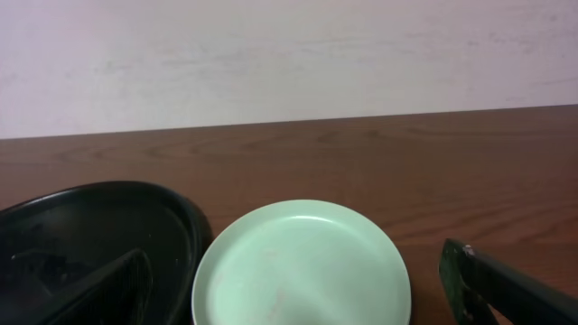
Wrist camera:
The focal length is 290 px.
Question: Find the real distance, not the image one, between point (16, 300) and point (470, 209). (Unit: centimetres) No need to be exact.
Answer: 49

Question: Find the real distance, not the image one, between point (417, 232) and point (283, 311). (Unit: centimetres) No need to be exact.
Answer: 17

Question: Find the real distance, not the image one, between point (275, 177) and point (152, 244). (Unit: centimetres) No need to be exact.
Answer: 19

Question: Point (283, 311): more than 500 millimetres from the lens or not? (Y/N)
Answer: N

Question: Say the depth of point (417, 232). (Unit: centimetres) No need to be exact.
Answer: 32

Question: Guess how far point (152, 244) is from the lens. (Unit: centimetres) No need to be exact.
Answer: 33

